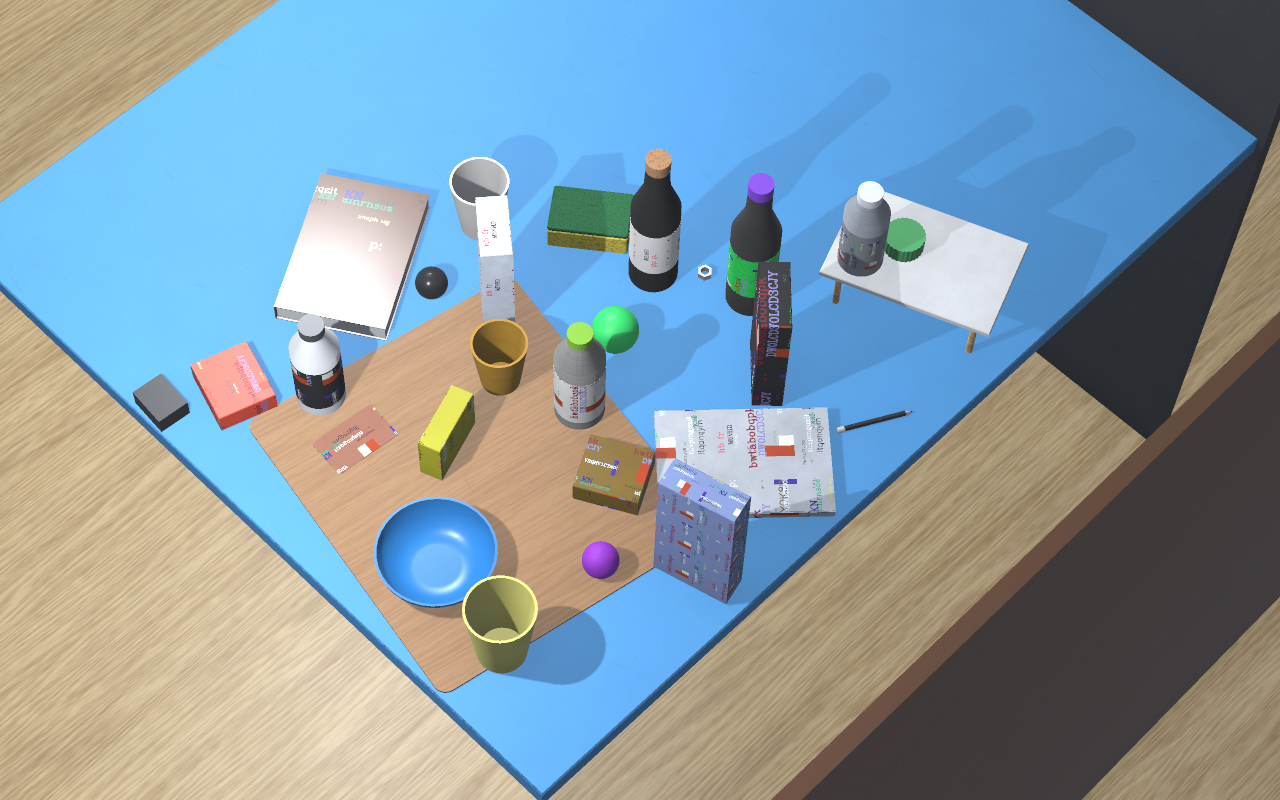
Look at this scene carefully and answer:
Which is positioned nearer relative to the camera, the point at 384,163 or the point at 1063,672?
the point at 1063,672

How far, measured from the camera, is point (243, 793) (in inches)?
148.23

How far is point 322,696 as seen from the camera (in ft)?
12.61

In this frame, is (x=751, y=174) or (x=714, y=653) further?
(x=714, y=653)

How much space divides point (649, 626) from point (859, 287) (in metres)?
0.49

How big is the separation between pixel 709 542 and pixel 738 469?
0.642ft

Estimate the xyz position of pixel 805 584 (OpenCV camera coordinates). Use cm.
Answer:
(24.0, 26.7, 395.2)

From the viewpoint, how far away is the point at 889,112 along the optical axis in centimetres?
344.9

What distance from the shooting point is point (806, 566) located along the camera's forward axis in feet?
13.01

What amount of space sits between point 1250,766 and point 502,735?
1.31 metres

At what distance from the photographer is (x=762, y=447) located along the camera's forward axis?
10.420 feet

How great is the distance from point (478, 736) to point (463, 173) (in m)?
0.71

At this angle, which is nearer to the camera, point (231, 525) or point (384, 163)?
point (384, 163)

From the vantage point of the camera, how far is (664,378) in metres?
3.24

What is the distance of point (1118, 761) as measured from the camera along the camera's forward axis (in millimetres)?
3816

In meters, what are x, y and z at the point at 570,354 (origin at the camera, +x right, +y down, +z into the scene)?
(-0.079, -0.051, 3.086)

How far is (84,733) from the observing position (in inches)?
149.84
